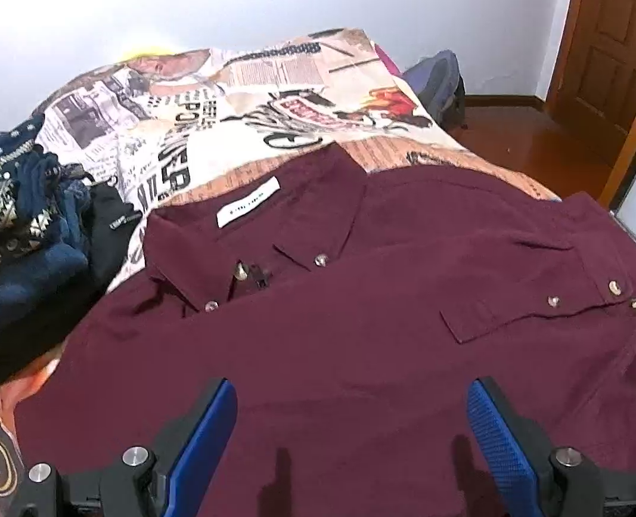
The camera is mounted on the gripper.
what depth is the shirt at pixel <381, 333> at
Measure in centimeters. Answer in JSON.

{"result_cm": 20.4}

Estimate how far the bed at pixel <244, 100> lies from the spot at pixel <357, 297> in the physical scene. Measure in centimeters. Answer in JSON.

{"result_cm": 49.2}

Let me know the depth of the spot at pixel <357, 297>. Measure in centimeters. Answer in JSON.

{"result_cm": 22.7}

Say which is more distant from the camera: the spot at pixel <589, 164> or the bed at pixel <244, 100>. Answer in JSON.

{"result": "spot at pixel <589, 164>"}

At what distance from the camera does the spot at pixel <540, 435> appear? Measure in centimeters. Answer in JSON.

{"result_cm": 7.0}

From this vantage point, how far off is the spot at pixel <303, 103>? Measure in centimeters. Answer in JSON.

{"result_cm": 58.8}

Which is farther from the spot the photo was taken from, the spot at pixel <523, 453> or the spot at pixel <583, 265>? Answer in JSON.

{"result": "spot at pixel <583, 265>"}

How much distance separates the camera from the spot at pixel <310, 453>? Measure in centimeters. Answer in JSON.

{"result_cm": 16.6}

